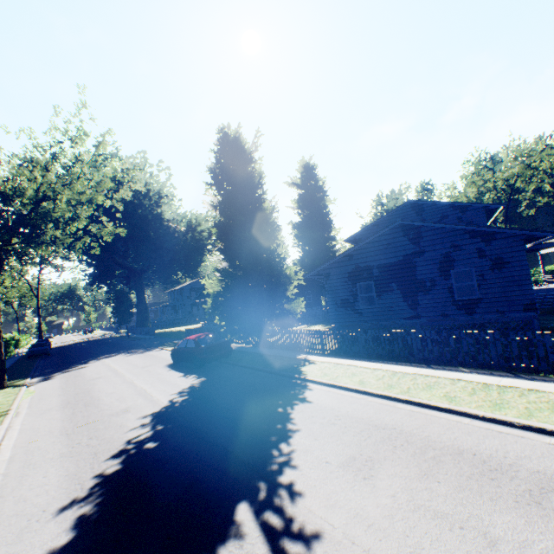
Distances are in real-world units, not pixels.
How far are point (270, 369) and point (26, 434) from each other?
28.1 feet

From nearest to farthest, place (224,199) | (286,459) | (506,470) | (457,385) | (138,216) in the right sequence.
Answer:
(506,470), (286,459), (457,385), (224,199), (138,216)

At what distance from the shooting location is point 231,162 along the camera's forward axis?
63.8ft

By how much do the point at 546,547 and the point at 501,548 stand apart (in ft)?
1.58

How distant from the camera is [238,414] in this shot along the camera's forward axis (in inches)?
322

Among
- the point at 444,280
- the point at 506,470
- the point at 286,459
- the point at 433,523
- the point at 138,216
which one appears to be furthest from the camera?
the point at 138,216

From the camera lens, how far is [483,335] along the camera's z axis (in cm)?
903

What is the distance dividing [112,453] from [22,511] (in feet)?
6.05

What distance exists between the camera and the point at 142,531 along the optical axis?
13.9ft

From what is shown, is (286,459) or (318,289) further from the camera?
(318,289)

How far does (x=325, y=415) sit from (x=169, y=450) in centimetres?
393

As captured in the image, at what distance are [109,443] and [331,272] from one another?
1421 cm

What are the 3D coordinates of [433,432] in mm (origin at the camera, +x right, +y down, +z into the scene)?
(3331, 3313, 5906)

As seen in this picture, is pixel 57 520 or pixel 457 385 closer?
pixel 57 520

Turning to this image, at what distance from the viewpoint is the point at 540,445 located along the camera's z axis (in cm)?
504

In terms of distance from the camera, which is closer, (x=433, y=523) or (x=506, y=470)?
(x=433, y=523)

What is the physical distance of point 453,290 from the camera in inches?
575

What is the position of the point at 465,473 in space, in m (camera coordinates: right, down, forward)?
(3.09, 3.24, 4.55)

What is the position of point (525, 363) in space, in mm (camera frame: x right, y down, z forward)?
(7412, 2591, 8250)

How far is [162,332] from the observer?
44.8 meters

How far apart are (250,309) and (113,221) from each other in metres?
36.0

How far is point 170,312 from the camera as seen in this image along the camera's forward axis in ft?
229

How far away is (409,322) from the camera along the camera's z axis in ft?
51.8
